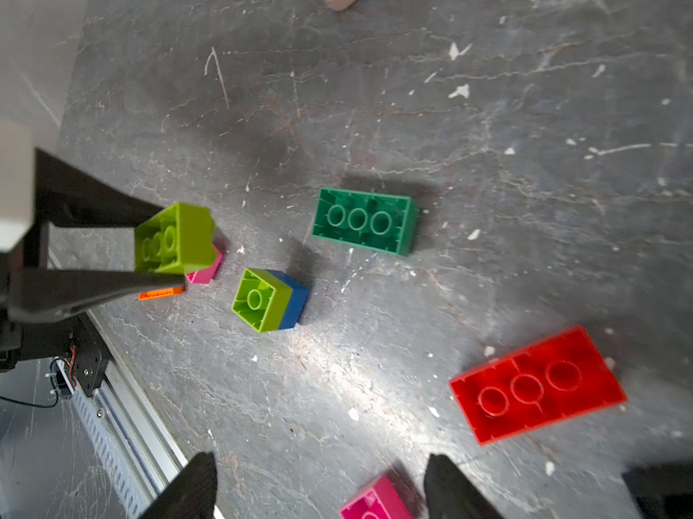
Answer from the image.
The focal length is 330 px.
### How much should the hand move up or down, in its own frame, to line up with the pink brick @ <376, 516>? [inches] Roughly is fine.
Go 5 in down.

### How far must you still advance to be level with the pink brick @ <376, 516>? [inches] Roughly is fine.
Close to 2 in.

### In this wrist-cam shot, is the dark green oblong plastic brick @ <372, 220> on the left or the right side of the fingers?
I'm going with right.

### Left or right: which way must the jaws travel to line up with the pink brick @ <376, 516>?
Hmm, right.

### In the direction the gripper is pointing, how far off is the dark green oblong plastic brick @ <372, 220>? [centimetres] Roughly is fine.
Estimated 14 cm.

